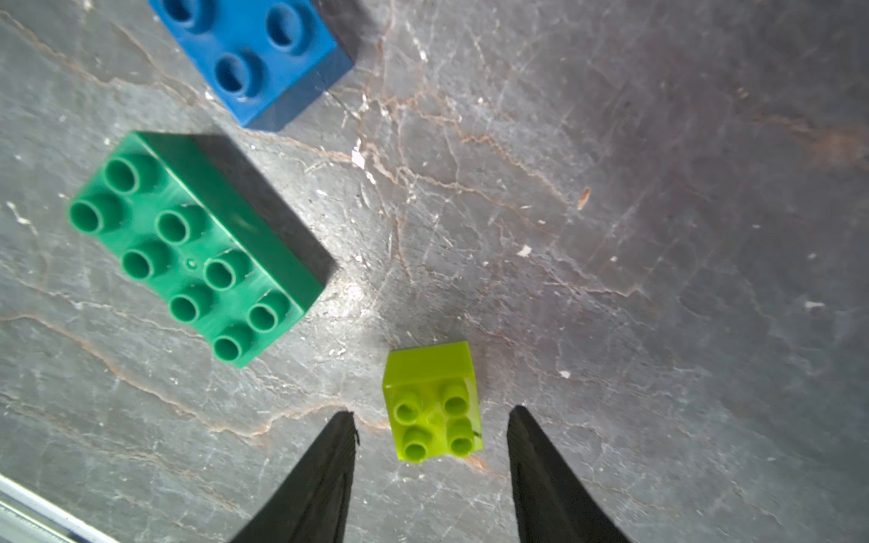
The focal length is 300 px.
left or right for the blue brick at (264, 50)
left

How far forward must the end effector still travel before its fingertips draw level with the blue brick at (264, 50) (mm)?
25

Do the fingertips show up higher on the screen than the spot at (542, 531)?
yes

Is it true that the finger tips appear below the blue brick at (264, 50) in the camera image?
yes

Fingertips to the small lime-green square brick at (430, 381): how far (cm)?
1.5

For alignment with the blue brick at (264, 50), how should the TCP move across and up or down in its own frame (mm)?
left: 41; up: 98

